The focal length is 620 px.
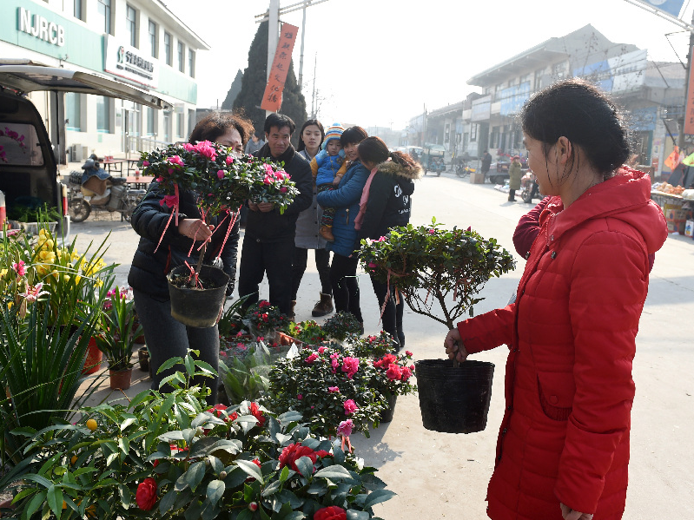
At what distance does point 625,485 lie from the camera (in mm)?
1730

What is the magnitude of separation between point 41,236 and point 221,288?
9.08 feet

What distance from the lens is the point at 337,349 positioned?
3.96 m

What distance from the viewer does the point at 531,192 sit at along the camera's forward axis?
73.4 feet

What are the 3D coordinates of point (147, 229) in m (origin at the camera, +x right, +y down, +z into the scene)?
(-0.92, -0.14, 2.87)

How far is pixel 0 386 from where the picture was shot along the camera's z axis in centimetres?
233

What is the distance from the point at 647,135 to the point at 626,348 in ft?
110

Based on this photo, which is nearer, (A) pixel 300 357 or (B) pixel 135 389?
(A) pixel 300 357

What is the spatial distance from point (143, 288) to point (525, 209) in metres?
17.9

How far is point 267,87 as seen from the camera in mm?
11890

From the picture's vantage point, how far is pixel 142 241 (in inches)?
120

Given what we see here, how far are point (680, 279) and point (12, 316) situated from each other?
9.04m

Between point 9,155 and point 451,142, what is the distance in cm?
7005

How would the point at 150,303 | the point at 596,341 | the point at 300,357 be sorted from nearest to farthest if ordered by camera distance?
the point at 596,341 → the point at 150,303 → the point at 300,357

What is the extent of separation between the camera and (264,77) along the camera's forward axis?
20125 millimetres

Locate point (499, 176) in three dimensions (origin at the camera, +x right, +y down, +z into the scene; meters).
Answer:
(8.13, -4.46, 33.19)

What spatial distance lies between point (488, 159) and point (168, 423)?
114ft

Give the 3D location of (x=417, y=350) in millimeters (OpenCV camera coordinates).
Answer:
(618, 794, 5453)

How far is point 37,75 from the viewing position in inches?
248

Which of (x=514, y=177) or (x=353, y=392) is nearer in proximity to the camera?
(x=353, y=392)

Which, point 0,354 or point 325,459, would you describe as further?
point 0,354

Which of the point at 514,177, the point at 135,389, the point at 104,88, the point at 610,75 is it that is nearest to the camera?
the point at 135,389

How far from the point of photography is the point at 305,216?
20.4 feet
